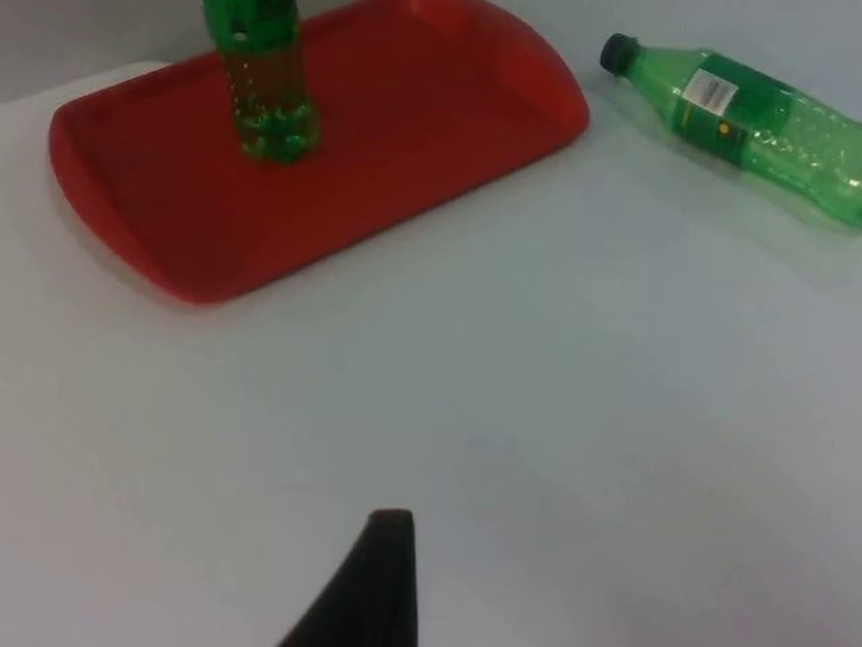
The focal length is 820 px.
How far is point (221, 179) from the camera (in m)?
0.597
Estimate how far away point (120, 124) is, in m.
0.638
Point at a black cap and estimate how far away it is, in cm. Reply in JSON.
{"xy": [621, 50], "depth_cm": 64.2}
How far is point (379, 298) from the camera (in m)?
0.527
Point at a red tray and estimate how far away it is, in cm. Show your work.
Location: (441, 95)
Endpoints: (87, 222), (554, 53)
Size in pixels = √((554 - 87)² + (222 - 53)²) = 497 px
Real size ≈ 37.3 cm
Distance = focal length × real size / size in pixels = 820 × 37.3 / 497 = 61.5 cm
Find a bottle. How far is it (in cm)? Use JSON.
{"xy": [732, 111], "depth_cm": 57.7}
